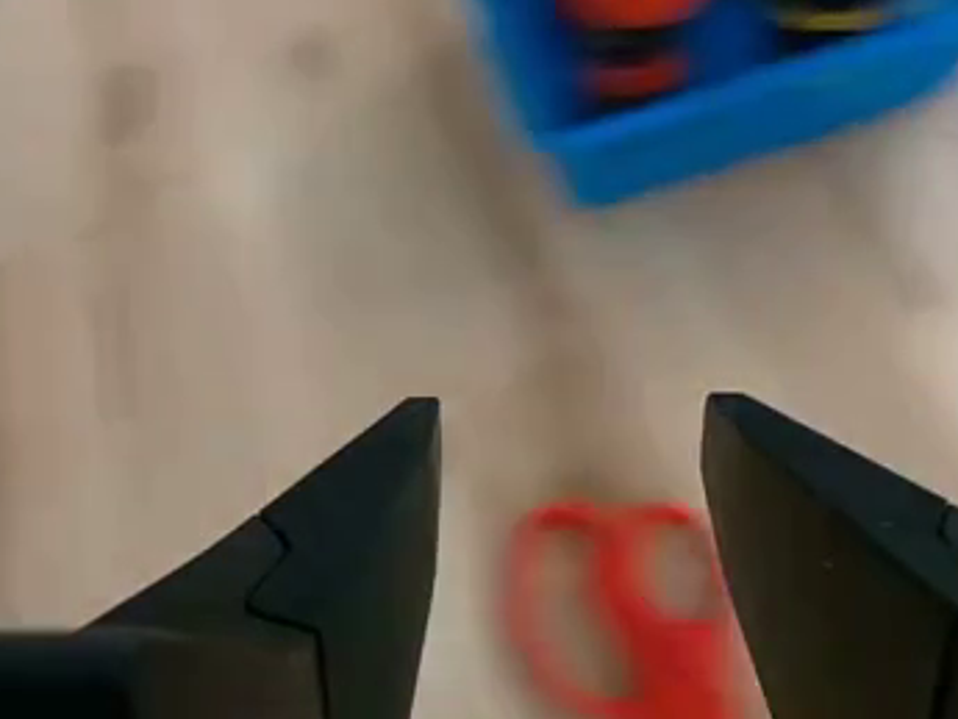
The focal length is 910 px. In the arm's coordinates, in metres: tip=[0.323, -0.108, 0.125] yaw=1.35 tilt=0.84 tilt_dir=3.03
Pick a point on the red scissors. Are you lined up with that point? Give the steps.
Red scissors: pixel (637, 628)
Going straight down, the gripper lands at: (612, 604)
Gap right in the picture ≈ 0.006 m
Gap up in the picture ≈ -0.005 m
Picture right, in the arm's axes = (cos(yaw), sin(yaw)) = (cos(1.35), sin(1.35)) = (0.219, 0.976)
Picture up, in the arm's axes = (-sin(yaw), cos(yaw)) = (-0.976, 0.219)
Move = gap right × picture right + gap up × picture up = 0.006 × (0.219, 0.976) + (-0.005) × (-0.976, 0.219) = (0.006, 0.005) m
Goal = tip + move = (0.323, -0.108) + (0.006, 0.005) = (0.329, -0.103) m
Length of the move = √(0.006² + 0.005²) = 0.008 m
Lined up (within 0.02 m)? 0.008 < 0.02, so yes
